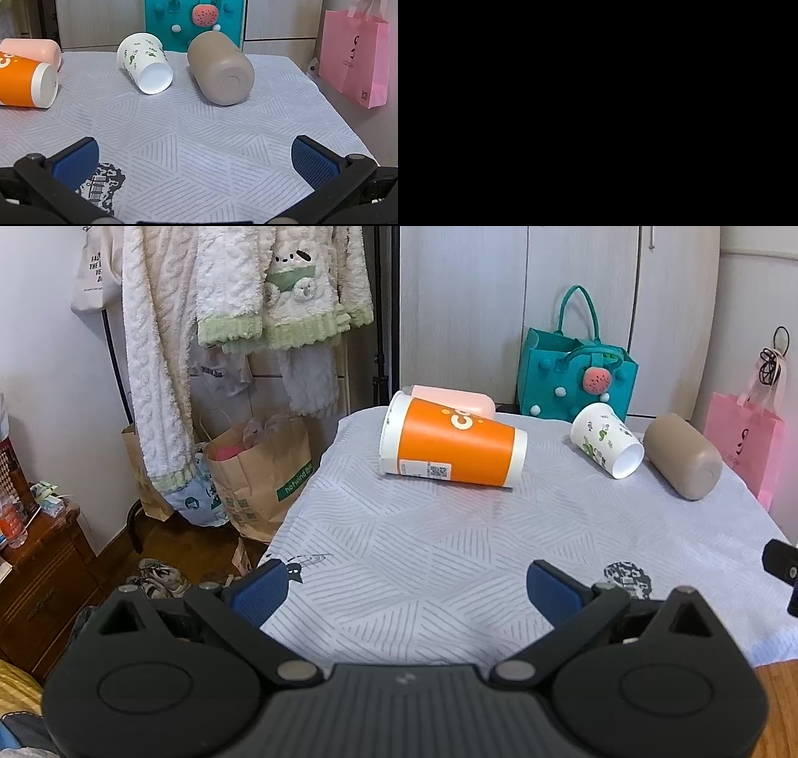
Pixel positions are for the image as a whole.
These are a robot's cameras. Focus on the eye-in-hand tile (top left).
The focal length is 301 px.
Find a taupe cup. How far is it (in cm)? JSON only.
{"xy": [222, 73], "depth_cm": 37.5}
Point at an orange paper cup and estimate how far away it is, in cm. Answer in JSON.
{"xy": [5, 82], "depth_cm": 33.2}
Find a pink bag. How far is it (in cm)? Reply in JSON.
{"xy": [357, 55], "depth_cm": 83.2}
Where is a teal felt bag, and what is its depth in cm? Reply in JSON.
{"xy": [194, 19], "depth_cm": 84.9}
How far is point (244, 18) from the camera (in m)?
1.122
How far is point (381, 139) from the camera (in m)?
0.797
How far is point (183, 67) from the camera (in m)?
0.502
